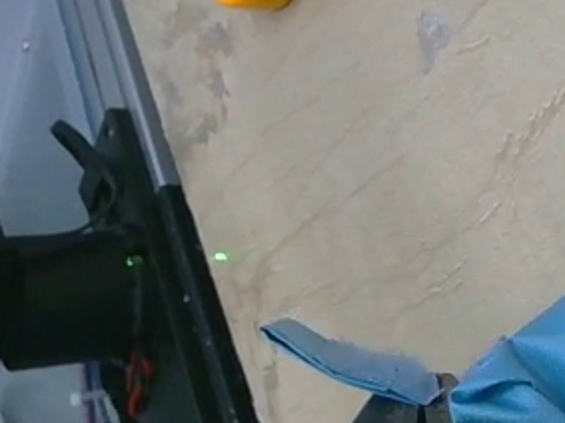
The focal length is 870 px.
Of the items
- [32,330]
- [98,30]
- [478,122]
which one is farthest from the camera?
[98,30]

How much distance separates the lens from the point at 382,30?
0.276 meters

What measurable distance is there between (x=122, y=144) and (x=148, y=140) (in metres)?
0.015

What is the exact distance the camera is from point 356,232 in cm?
29.4

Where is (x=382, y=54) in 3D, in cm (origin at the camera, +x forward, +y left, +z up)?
(27.7, -3.3, 5.1)

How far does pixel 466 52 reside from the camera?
0.784 feet

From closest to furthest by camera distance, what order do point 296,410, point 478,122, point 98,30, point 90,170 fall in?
point 478,122 < point 296,410 < point 90,170 < point 98,30

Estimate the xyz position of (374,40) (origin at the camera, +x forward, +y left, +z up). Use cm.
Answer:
(28.0, -3.0, 5.6)

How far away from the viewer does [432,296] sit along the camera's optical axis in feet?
0.844

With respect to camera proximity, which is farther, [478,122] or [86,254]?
[86,254]

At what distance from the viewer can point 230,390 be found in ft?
1.269

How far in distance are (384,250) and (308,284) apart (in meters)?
0.052

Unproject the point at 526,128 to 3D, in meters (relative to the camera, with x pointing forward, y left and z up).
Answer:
(0.218, -0.063, 0.021)

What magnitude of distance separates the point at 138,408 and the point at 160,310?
0.190 ft

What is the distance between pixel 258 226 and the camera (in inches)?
14.24

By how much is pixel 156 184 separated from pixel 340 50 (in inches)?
7.10

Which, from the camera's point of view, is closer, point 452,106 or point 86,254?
point 452,106

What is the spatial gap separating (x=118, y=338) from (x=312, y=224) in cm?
15.4

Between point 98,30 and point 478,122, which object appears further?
point 98,30

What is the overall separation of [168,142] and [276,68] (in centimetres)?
13.4

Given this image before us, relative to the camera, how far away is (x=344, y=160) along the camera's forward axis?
11.79 inches

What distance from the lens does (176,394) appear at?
41.0 cm

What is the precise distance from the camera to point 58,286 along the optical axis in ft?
1.370
